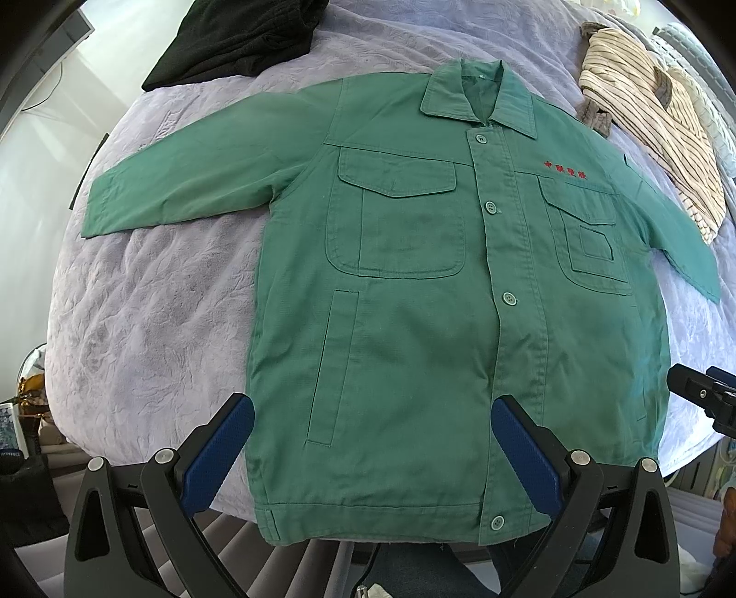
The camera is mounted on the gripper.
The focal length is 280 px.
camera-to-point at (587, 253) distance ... 24.0 cm.
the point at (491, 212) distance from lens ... 25.3 cm.
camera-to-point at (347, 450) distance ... 20.7 cm.
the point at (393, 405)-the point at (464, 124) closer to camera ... The point at (393, 405).
